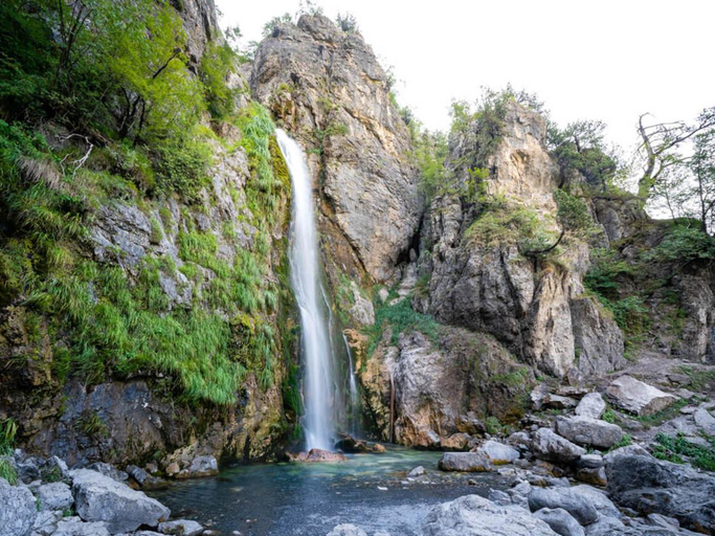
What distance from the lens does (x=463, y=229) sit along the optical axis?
17.6 m

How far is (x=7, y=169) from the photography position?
479 cm

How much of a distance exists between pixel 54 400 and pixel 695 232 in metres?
23.0

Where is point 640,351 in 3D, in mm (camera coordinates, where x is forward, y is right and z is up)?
(14203, 11918, -3526)

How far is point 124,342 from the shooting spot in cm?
563

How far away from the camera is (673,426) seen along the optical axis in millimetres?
9527

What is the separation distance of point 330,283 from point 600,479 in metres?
11.2

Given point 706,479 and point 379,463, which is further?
point 379,463

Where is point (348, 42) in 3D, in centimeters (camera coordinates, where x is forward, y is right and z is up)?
(2331, -73, 1620)

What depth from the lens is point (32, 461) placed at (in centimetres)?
408

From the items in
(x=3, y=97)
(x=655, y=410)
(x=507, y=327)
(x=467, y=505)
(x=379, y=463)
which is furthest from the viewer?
(x=507, y=327)

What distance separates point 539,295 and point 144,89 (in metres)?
14.7

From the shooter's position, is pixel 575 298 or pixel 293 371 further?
pixel 575 298

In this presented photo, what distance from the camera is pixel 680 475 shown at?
18.8 ft

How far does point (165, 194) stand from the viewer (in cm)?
841

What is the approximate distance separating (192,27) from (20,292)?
40.3 feet

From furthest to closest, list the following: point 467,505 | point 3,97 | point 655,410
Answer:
1. point 655,410
2. point 3,97
3. point 467,505

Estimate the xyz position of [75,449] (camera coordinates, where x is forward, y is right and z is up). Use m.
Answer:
(4.76, -4.28, -2.76)

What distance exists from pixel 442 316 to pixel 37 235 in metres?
13.8

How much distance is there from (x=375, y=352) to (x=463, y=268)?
222 inches

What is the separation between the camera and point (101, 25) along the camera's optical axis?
23.2ft

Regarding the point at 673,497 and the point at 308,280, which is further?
the point at 308,280

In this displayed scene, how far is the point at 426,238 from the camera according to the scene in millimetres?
19440
